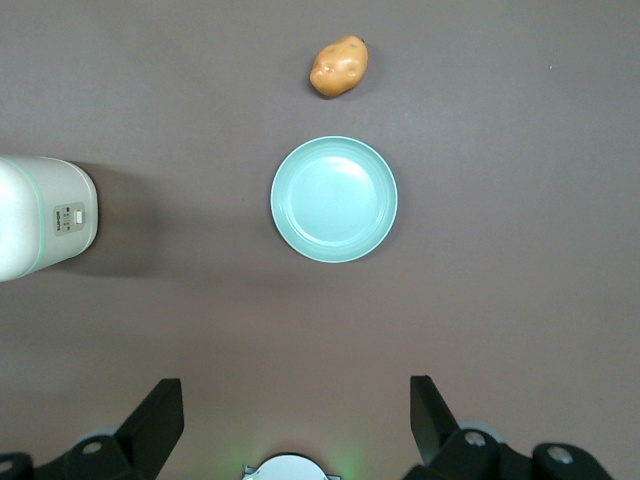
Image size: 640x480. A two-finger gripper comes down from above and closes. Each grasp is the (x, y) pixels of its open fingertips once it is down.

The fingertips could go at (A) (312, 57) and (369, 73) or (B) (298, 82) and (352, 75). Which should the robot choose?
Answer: A

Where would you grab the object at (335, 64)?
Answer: [[326, 42], [352, 96]]

